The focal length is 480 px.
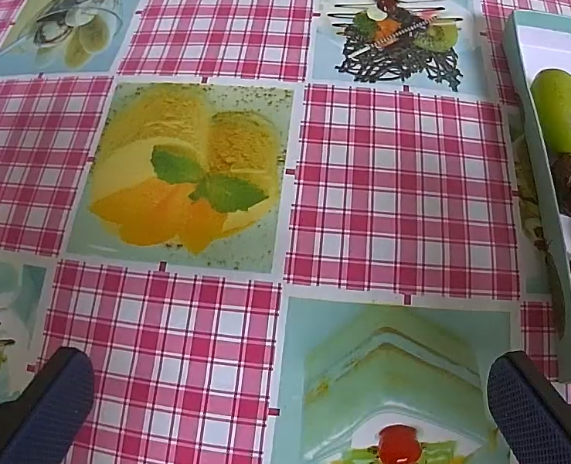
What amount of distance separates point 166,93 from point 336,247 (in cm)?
13.9

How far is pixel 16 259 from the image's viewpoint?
236 mm

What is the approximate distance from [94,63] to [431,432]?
0.969 feet

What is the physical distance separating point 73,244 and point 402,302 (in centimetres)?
17.3

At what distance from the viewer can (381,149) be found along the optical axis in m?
0.255

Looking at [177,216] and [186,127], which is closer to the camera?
[177,216]

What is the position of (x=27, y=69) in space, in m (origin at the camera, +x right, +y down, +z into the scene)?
(-0.185, -0.114, 0.288)

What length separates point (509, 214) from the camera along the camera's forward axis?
9.36 inches

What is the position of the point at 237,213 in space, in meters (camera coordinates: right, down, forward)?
(-0.024, -0.009, 0.242)

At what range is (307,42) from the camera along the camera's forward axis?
28.6 cm

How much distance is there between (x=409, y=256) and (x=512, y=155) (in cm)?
9.2

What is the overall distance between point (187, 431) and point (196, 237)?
0.096m

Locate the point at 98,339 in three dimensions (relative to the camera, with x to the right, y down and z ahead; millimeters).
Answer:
(-93, 54, 219)

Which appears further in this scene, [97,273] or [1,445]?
[97,273]

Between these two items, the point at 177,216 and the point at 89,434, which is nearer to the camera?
the point at 89,434

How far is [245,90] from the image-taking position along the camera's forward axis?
0.272 metres

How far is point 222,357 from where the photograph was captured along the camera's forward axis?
21.4 cm

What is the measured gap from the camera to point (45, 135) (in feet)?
0.875

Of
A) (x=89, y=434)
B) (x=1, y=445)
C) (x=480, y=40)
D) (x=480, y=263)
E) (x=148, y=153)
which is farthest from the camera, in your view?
(x=480, y=40)

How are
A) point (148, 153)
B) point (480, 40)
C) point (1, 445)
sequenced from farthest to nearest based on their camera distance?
point (480, 40) → point (148, 153) → point (1, 445)

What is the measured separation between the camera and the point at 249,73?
0.277 metres

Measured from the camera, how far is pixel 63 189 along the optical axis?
251 millimetres

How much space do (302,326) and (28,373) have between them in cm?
14.3
